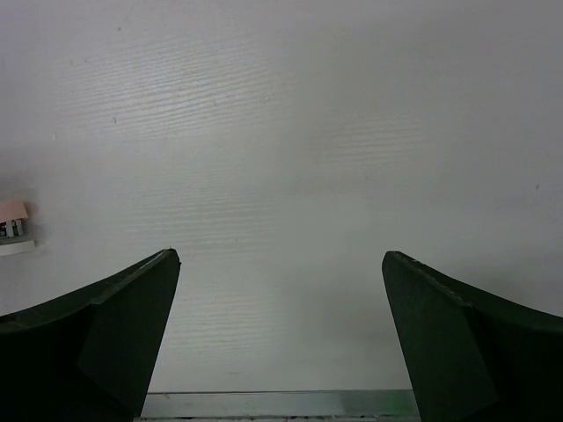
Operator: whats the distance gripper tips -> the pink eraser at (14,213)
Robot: That's about 0.234 metres.
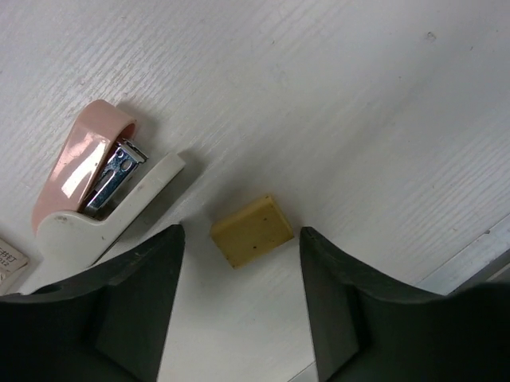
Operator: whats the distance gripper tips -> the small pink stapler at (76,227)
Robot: That's about 0.069 metres.
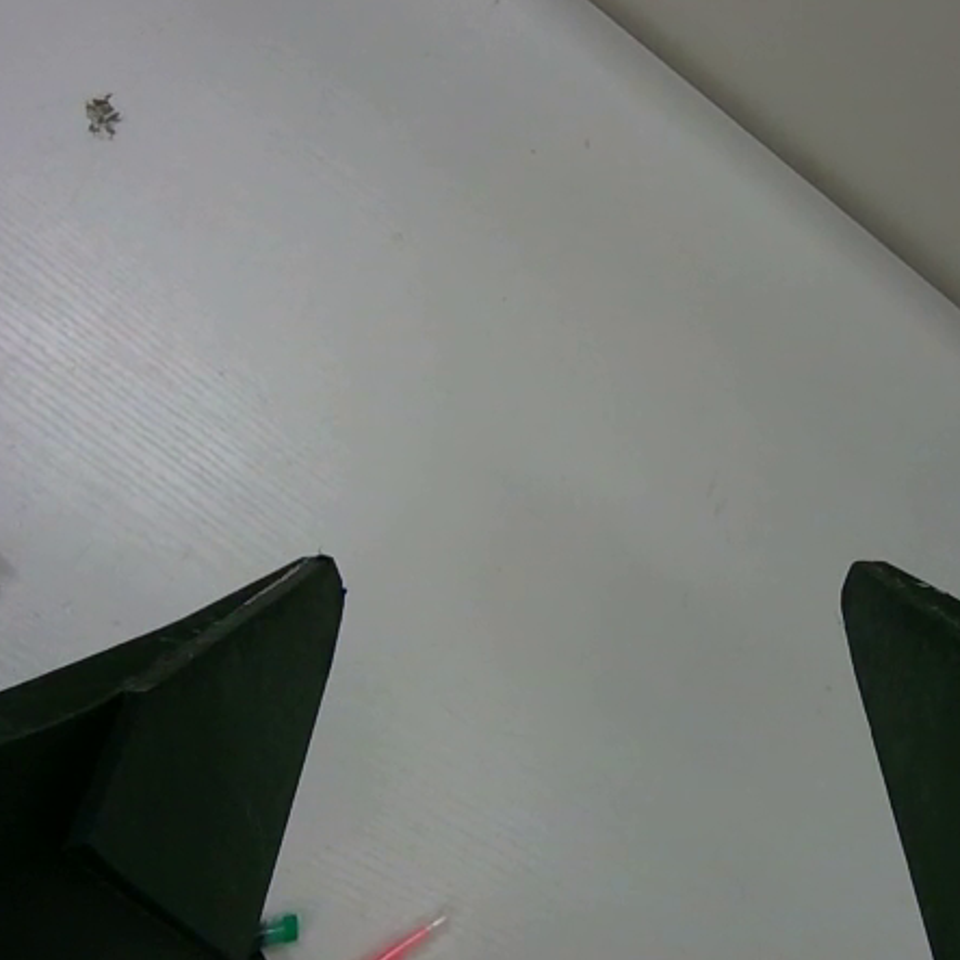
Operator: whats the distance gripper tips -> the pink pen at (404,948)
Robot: That's about 0.258 metres.
